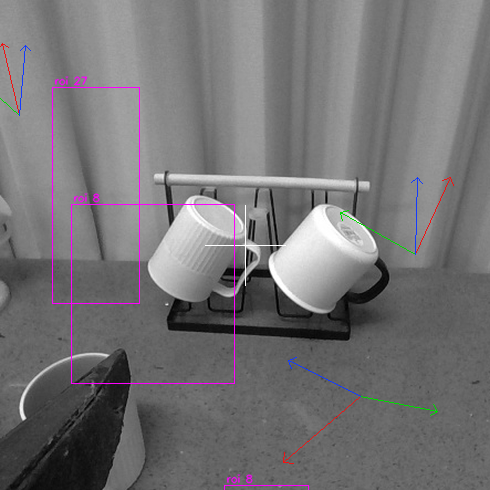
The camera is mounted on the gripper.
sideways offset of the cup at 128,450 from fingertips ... Left by 11.7 cm.
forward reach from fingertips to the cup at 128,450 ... 14.9 cm.
